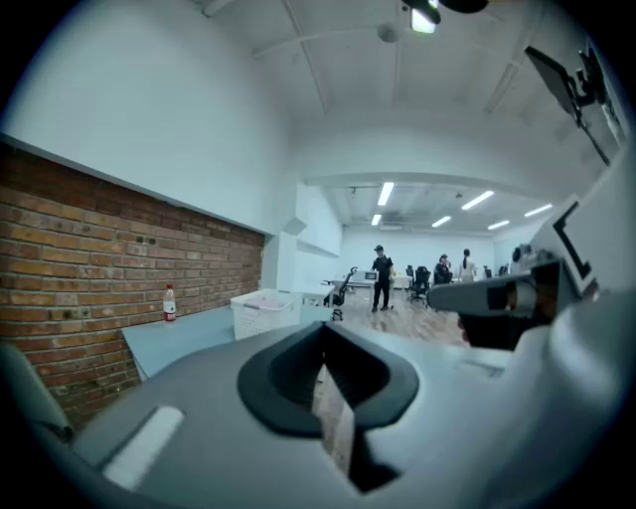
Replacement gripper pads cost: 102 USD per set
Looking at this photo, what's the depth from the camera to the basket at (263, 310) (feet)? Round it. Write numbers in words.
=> two feet
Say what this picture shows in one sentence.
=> A wide-angle gripper camera view of an open white office with a brick wall on the left, a table holding a bottle and a white basket, and people in the background.
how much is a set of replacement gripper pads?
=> 102 USD
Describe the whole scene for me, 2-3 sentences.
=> The view is through a fisheye lens, with grey and black gripper parts filling the foreground. Behind them is a light blue-grey table with a bottle and a white basket, next to a brick wall with white wall above it. Further back, a few people are in a bright office with desks, chairs and ceiling strip lights.
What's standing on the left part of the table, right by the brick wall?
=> A bottle with a red cap
